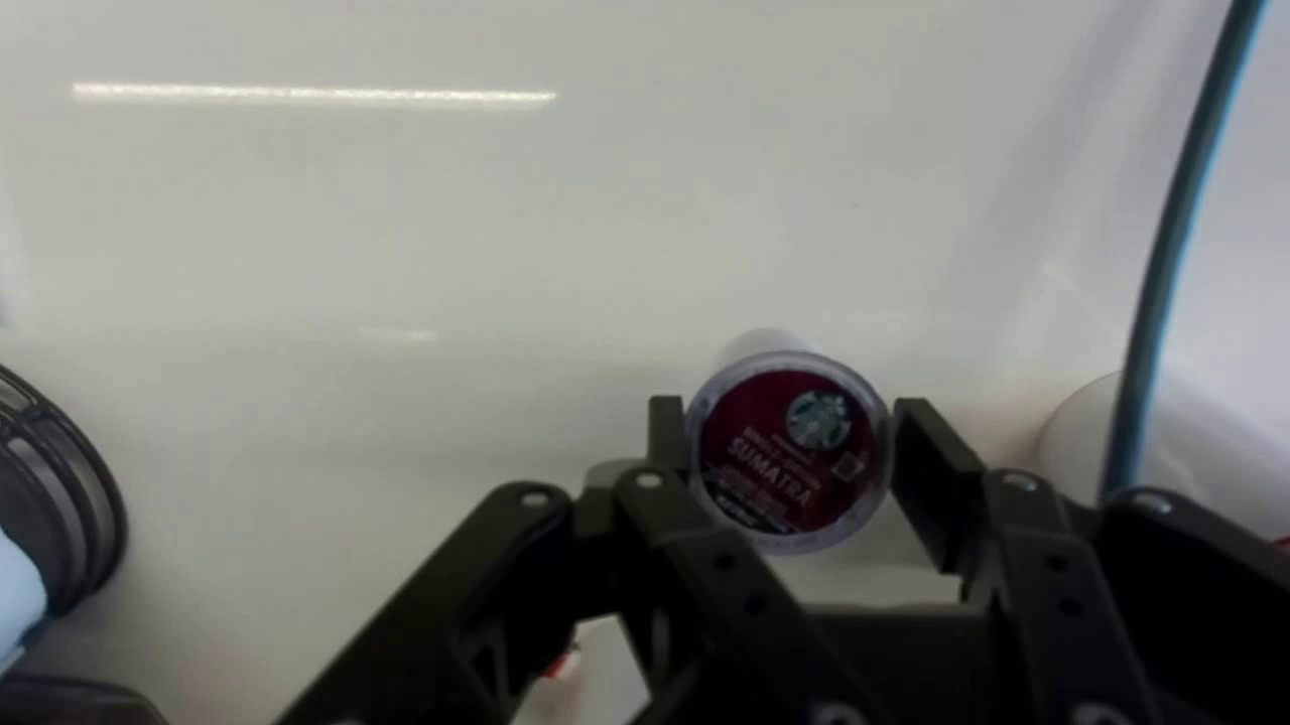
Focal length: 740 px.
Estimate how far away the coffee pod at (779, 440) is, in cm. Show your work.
True span ≈ 4.8 cm
Endpoints: (704, 384), (874, 511)
Apparent span = sqrt((874 - 704)^2 + (511 - 384)^2) = 212 px
Depth = focal length * true span / apparent span = 740 * 4.8 / 212 = 16.8 cm
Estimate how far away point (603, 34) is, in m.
0.250
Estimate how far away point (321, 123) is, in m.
0.271
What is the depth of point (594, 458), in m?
0.333
